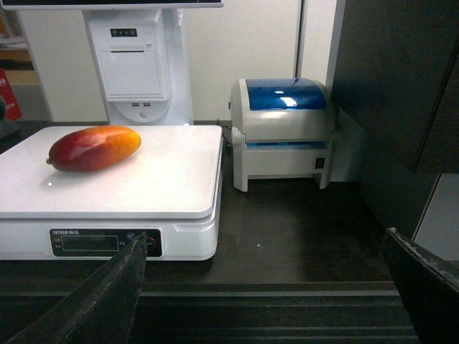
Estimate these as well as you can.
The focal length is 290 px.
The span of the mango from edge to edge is 5.9 centimetres.
